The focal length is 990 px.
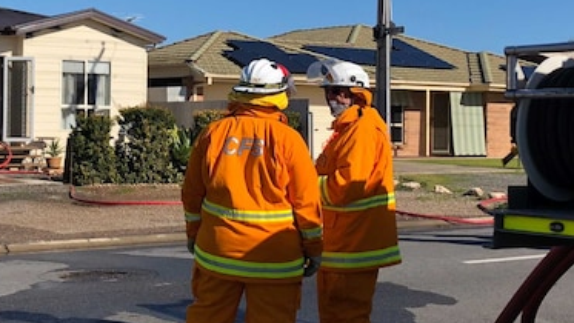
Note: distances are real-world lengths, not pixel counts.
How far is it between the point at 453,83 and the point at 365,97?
25545 millimetres

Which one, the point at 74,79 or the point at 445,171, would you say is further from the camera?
the point at 445,171

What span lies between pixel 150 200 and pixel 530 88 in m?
11.6

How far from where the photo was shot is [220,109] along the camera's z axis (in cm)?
1980

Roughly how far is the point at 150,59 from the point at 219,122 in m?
23.4

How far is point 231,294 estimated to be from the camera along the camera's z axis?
4.94 meters

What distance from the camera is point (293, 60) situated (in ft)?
91.3

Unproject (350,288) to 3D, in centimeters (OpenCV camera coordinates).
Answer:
(33, 67, 526)

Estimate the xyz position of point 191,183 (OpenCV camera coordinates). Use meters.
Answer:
(-0.50, 0.12, 5.18)

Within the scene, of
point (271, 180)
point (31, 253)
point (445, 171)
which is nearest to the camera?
point (271, 180)

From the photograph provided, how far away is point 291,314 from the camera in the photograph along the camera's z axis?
4.97 metres

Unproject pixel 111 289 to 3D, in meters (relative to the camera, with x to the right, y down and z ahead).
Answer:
(-1.57, 1.15, 8.77)

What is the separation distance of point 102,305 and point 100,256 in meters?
3.27

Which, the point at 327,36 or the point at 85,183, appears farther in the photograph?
the point at 327,36

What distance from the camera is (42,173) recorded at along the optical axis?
62.5 feet

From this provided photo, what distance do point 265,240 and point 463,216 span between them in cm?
1226

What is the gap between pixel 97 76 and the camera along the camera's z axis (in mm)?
20481

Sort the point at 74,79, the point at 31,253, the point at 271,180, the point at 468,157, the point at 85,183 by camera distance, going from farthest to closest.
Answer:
the point at 468,157, the point at 74,79, the point at 85,183, the point at 31,253, the point at 271,180

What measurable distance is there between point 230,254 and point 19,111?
615 inches

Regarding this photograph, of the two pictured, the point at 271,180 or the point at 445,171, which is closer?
the point at 271,180

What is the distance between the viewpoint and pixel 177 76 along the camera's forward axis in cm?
2670

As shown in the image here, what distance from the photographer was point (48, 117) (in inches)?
779

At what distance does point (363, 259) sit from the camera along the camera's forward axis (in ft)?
17.1
